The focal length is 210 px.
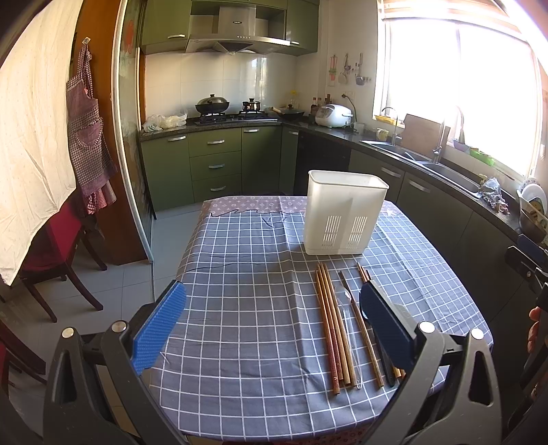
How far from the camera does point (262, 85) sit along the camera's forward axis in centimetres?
200.8

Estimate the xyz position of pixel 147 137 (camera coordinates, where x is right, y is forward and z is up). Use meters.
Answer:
(-0.993, 1.367, 0.696)

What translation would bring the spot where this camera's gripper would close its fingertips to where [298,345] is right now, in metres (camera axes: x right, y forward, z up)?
(0.037, 0.125, -0.133)

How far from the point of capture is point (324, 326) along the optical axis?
0.281 meters

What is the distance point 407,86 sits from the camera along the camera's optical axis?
115.6 centimetres

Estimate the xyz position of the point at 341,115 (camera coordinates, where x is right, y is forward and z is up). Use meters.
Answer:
(0.593, 1.569, 0.933)

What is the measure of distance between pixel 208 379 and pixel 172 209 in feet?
6.185

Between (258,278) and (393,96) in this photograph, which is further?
(393,96)

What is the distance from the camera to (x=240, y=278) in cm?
36.2

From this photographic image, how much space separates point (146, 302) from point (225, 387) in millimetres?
1124

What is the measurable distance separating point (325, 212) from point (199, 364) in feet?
1.021

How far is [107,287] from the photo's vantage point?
107.1cm

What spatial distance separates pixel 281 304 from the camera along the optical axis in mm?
317

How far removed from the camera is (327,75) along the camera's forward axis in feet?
5.764

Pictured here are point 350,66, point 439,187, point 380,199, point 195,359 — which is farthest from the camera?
point 350,66

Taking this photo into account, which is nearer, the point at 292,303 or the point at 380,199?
the point at 292,303

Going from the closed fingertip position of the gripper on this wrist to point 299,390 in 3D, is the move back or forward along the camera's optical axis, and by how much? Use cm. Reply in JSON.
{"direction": "forward", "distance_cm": 6.8}

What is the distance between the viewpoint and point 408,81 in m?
1.127

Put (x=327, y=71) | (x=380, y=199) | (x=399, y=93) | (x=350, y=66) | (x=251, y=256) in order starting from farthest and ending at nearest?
(x=327, y=71) → (x=350, y=66) → (x=399, y=93) → (x=251, y=256) → (x=380, y=199)

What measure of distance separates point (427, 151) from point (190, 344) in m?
1.594

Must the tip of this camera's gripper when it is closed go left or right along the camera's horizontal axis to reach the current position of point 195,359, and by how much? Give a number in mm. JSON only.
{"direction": "left", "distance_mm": 103}

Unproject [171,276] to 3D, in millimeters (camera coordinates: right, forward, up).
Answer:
(-658, 1243, -342)

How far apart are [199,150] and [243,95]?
2.987ft

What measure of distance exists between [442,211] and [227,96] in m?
2.173

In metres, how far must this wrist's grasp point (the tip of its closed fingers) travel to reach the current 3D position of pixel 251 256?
0.284

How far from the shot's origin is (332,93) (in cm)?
179.2

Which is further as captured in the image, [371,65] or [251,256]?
[371,65]
